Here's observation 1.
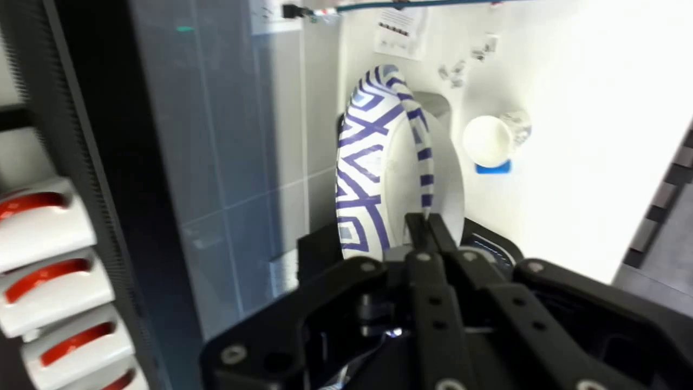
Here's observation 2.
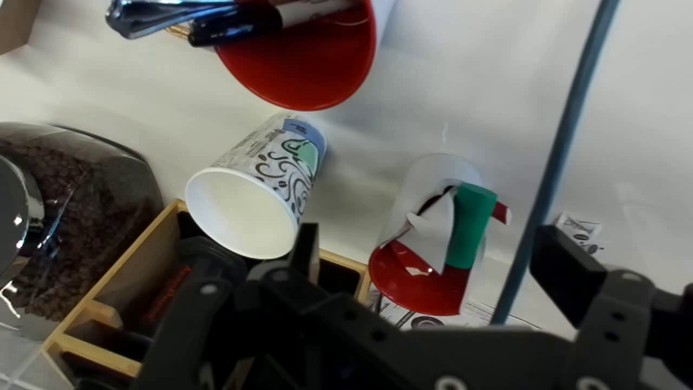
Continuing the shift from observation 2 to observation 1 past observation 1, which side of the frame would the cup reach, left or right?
right
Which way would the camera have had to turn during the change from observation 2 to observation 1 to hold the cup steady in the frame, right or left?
right
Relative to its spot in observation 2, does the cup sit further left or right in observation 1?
right
